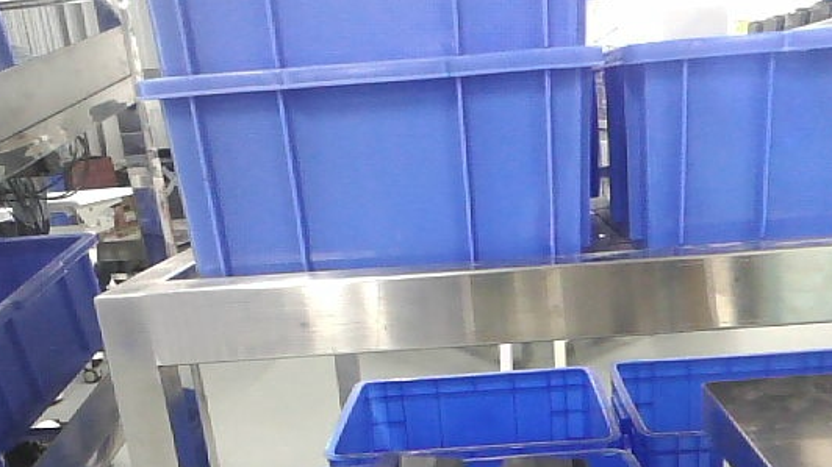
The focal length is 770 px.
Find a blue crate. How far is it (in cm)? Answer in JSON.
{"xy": [449, 160], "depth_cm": 59.6}
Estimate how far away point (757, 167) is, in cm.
61.3
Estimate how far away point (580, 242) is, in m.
0.615
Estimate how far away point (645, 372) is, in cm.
141.6
